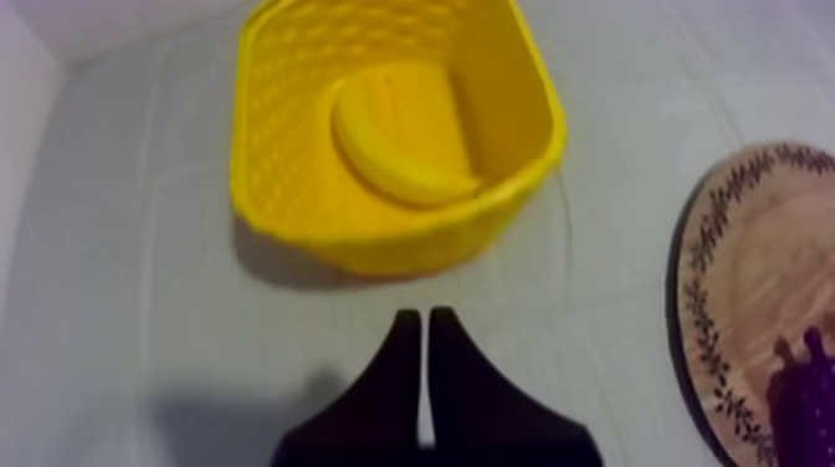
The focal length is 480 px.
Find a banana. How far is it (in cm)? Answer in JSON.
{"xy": [395, 150], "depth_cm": 38.4}
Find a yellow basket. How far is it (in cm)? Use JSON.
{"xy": [280, 174], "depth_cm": 32.8}
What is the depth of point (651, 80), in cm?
41.2
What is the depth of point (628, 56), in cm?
42.8
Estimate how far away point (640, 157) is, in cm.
37.6
